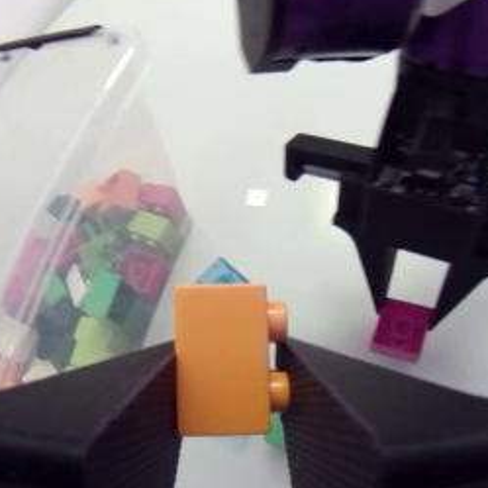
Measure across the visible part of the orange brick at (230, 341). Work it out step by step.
True size ≈ 3.3 cm
Opposite edges: (228, 283), (235, 434)
Apparent size = √((235 - 228)² + (434 - 283)²) = 151 px
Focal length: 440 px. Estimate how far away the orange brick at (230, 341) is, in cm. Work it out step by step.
Distance from the camera = focal length × true size / apparent size = 440 × 3.3 / 151 = 9.6 cm
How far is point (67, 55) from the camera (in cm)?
26.7
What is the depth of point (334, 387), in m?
0.07
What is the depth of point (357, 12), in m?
0.14
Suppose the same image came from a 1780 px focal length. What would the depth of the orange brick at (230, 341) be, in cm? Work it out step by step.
Distance from the camera = focal length × true size / apparent size = 1780 × 3.3 / 151 = 38.9 cm
